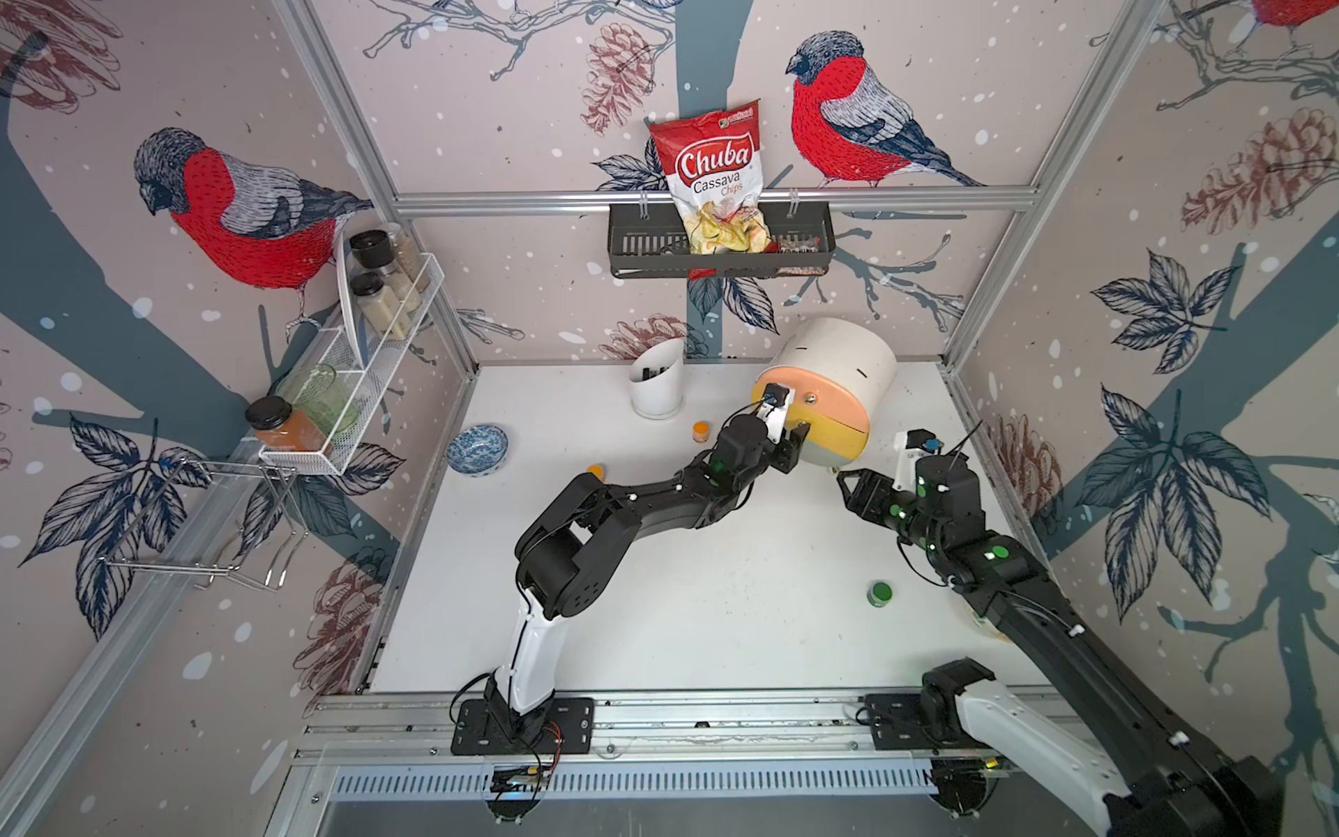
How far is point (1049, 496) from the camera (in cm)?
95.5
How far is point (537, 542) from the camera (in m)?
0.538
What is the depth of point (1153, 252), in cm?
73.2
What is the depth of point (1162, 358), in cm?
72.1
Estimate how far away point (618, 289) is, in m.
1.137
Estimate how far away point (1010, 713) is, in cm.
58.0
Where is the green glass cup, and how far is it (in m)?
(323, 402), 0.661 m
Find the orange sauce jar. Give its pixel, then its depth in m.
(284, 427), 0.605 m
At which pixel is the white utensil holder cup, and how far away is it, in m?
(657, 376), 0.995 m
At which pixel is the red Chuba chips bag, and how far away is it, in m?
(711, 161), 0.806 m
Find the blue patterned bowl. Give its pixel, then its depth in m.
(478, 450), 1.046 m
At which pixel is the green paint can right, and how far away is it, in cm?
(879, 594), 84.2 cm
